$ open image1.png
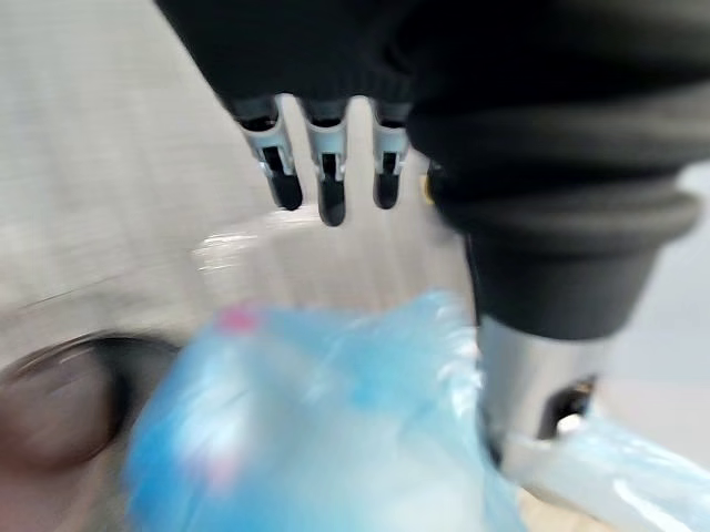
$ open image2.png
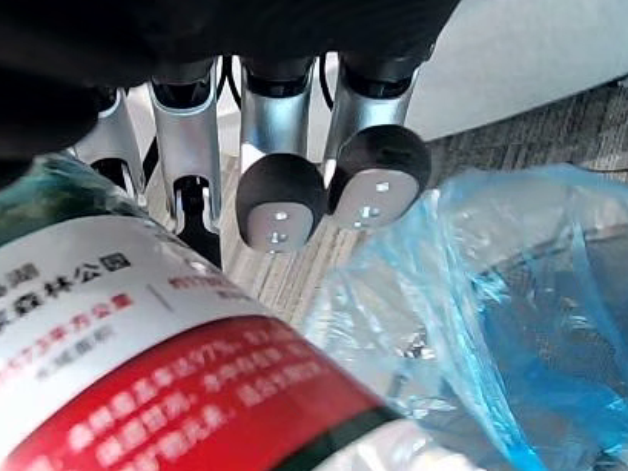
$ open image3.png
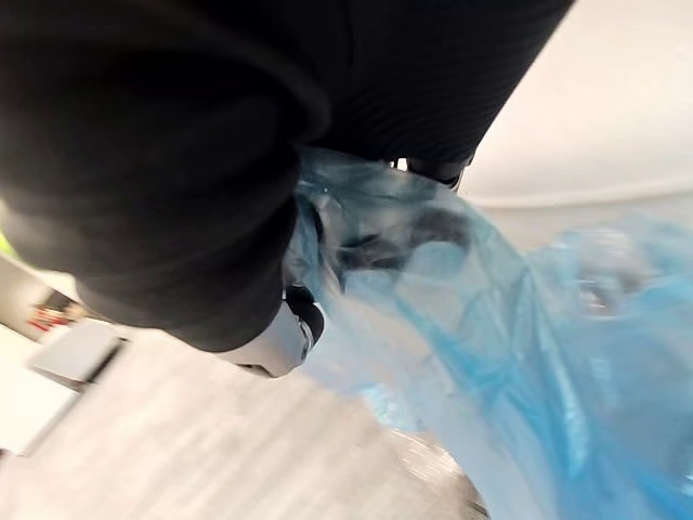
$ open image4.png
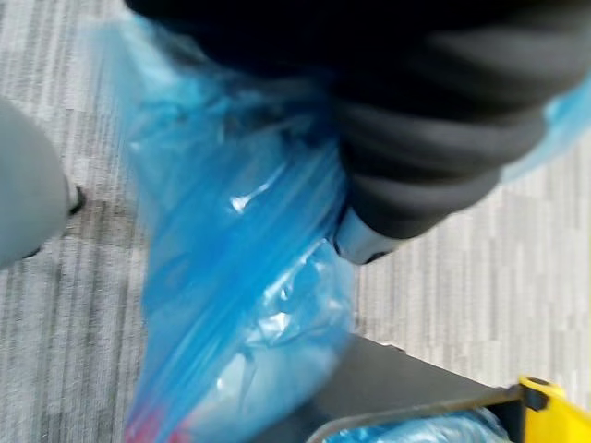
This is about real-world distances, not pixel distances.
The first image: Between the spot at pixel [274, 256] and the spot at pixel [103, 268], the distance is 0.29 meters.
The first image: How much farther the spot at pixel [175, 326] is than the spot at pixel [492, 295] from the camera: 0.50 meters.
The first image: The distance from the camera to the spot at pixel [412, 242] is 1.08 meters.
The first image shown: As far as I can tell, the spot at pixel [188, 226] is 0.59 meters from the camera.
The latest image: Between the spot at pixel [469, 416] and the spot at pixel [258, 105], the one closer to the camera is the spot at pixel [258, 105].
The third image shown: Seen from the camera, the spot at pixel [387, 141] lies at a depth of 0.07 meters.
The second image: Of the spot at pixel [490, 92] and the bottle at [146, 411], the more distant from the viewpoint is the spot at pixel [490, 92].
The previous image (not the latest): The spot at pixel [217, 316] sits 0.07 meters from the camera.
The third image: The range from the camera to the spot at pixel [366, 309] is 0.13 meters.
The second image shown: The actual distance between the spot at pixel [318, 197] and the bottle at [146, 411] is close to 0.07 meters.
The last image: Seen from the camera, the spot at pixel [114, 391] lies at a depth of 0.46 meters.
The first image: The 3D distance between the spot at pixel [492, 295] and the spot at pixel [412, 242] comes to 1.03 meters.
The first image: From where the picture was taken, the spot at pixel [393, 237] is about 1.01 meters away.
